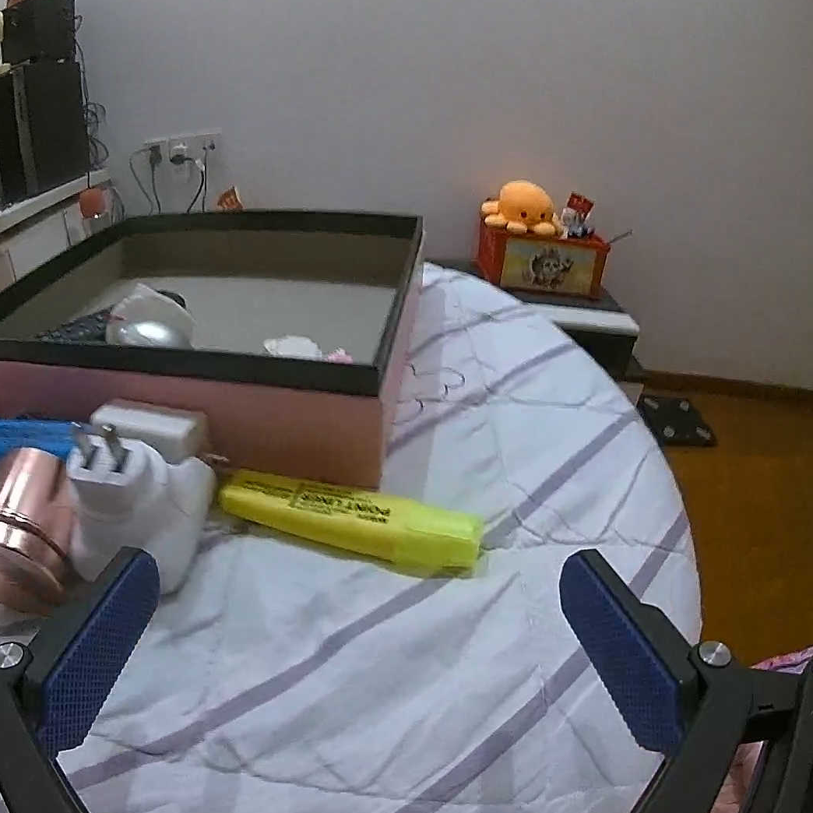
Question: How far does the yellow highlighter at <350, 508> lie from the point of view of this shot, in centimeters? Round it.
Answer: It's about 18 centimeters away.

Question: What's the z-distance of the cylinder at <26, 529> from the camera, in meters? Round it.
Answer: About 0.14 meters.

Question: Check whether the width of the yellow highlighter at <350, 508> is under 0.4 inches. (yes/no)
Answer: no

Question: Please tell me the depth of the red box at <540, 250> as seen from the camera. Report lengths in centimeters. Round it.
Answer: Somewhere near 108 centimeters.

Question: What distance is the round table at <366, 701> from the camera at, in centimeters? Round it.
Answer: That's 13 centimeters.

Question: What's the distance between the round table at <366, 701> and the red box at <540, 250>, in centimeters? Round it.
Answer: About 117 centimeters apart.

